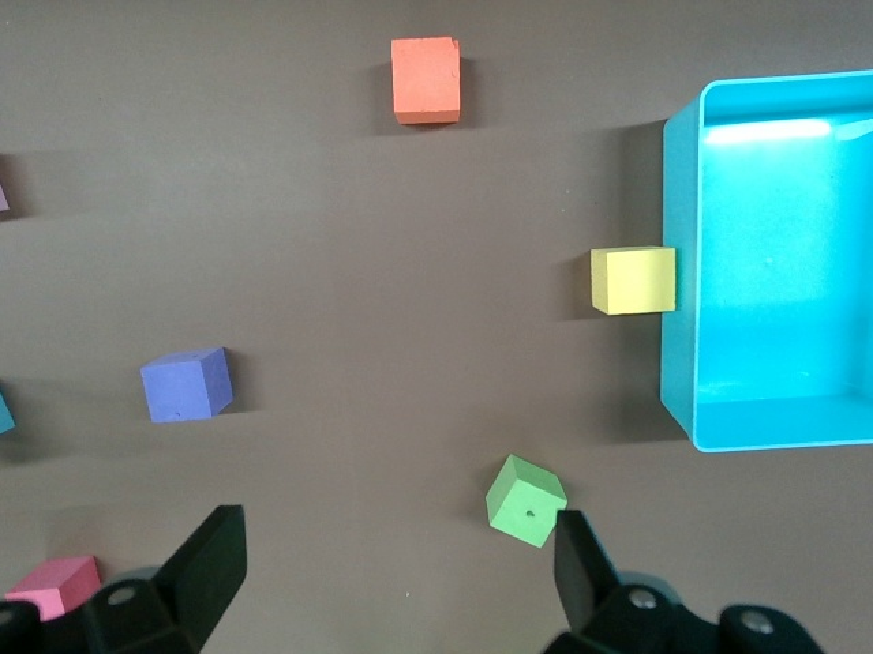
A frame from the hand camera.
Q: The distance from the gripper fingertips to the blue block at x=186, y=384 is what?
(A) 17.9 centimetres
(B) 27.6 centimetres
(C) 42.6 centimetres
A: C
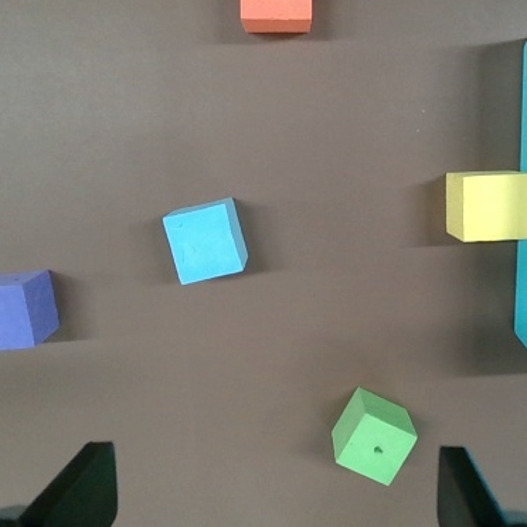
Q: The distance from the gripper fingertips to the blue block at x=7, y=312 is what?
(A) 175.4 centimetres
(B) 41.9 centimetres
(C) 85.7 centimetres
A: B
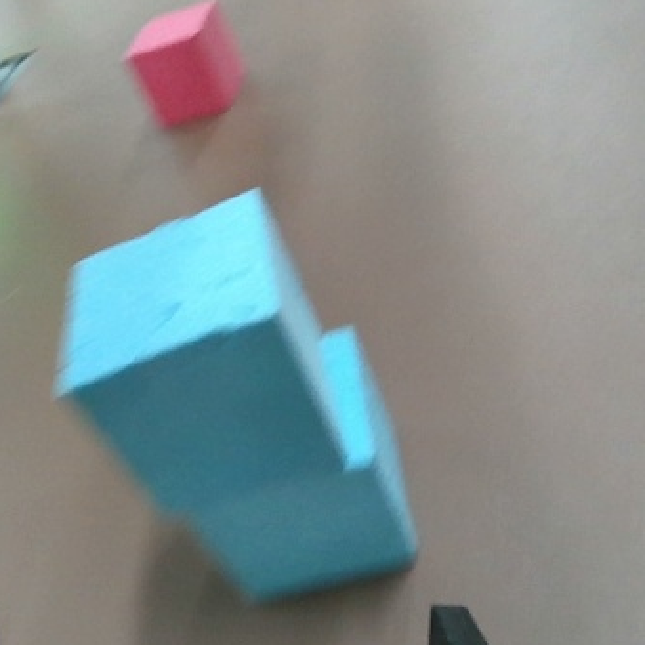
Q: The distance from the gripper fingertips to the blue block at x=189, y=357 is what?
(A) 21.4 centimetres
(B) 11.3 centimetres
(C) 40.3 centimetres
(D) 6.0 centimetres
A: D
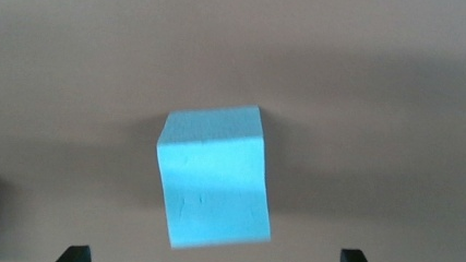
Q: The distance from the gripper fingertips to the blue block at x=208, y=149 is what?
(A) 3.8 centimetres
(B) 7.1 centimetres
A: B
